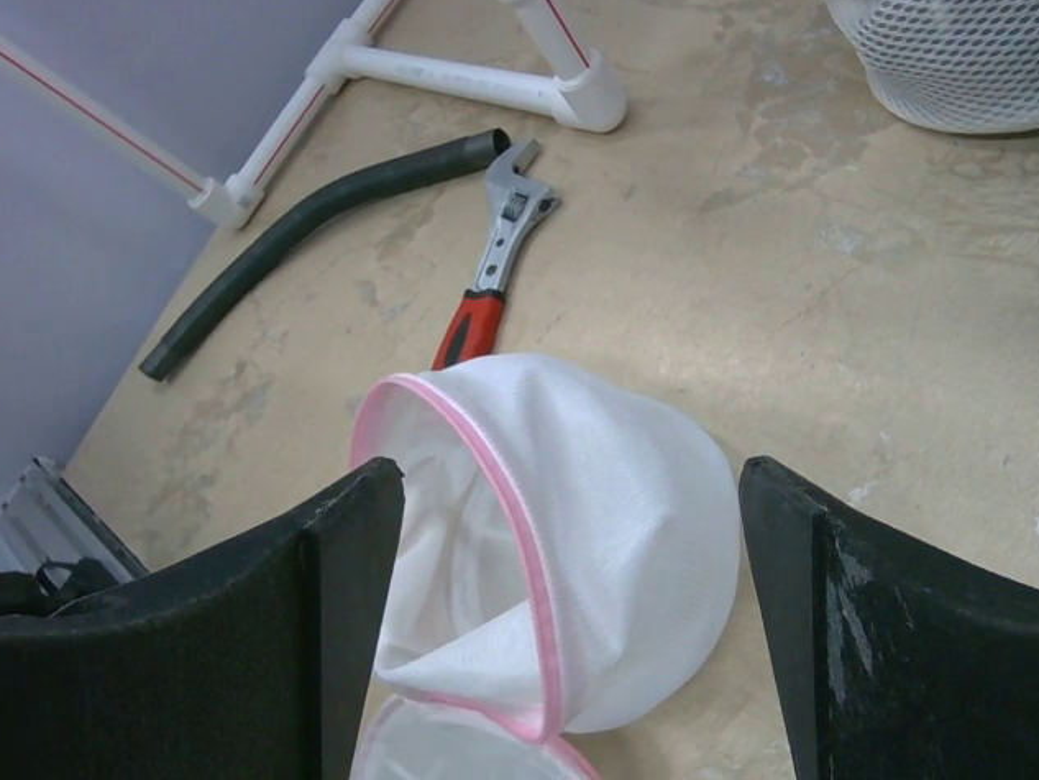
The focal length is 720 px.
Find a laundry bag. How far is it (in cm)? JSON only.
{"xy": [567, 575], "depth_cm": 22.2}
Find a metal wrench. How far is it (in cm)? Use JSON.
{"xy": [522, 201], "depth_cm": 46.9}
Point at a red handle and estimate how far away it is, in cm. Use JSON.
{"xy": [470, 337], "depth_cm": 43.8}
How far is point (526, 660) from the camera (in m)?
0.244
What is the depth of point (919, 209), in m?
0.340
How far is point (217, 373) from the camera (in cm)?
59.7
